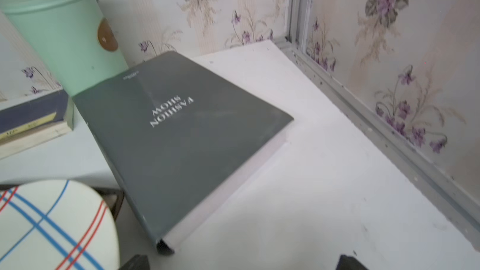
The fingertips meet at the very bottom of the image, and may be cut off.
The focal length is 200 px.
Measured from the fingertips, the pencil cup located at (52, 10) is 35cm away.
